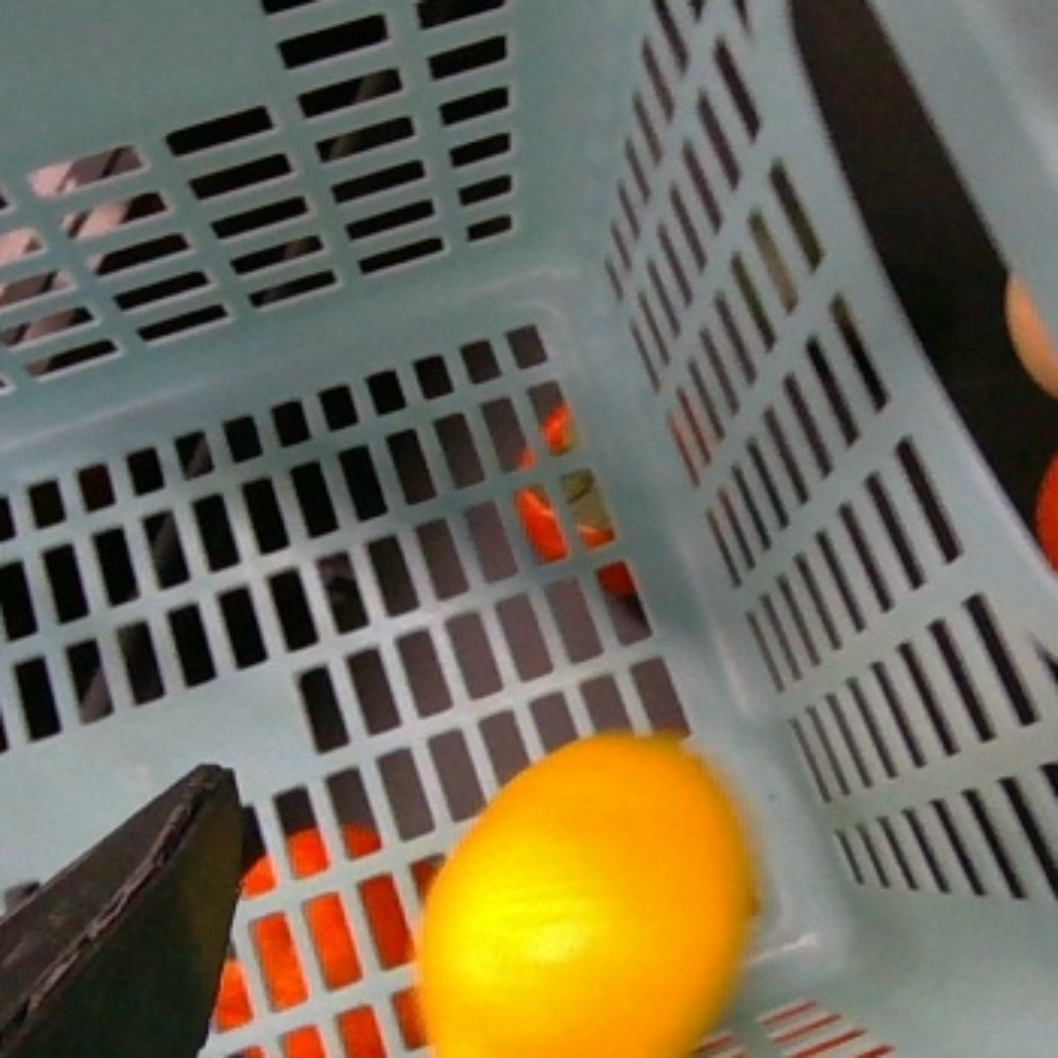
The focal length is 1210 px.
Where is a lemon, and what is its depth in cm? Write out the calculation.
Position in the image: (584, 932)
Endpoints: (423, 895), (747, 954)
Size in the image = sqrt((747 - 423)^2 + (954 - 895)^2) = 329 px
Physical size ≈ 6.9 cm
Depth = focal length * physical size / size in the image = 1210 * 6.9 / 329 = 25.4 cm
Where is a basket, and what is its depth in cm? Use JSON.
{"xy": [264, 258], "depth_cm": 30.6}
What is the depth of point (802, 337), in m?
0.22
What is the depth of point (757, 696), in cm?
30.2
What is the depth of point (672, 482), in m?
0.31
